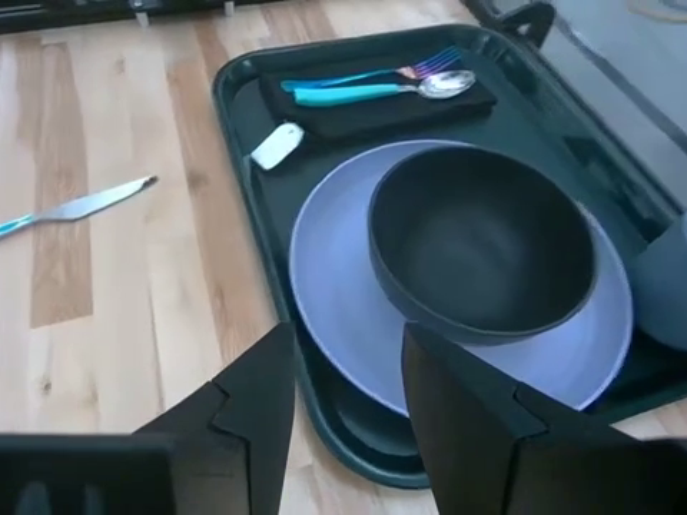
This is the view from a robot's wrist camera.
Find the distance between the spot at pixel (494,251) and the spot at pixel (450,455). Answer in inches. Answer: 12.0
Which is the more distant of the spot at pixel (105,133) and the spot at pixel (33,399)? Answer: spot at pixel (105,133)
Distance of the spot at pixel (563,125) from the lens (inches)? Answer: 20.0
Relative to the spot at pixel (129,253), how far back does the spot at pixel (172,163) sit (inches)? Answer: 2.3
